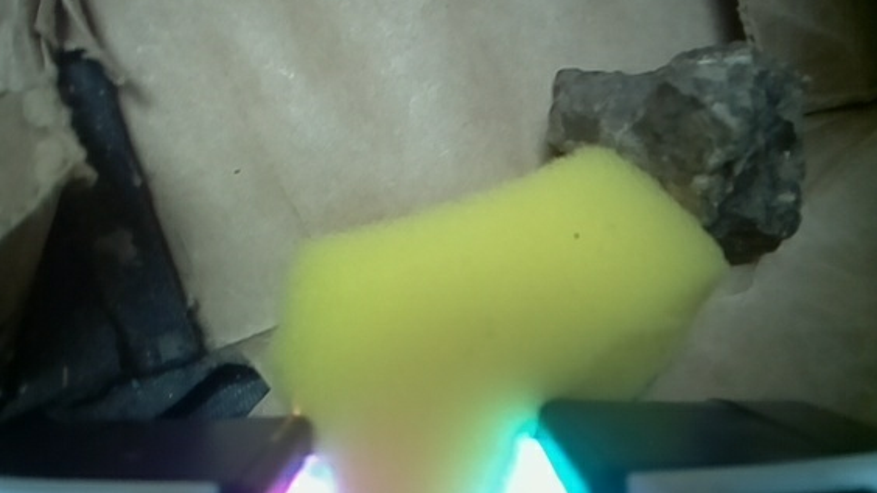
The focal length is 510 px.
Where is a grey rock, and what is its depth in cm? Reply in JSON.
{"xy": [708, 123], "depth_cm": 5.9}
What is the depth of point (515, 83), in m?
0.083
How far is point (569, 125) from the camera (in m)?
0.074
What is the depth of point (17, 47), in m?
0.063
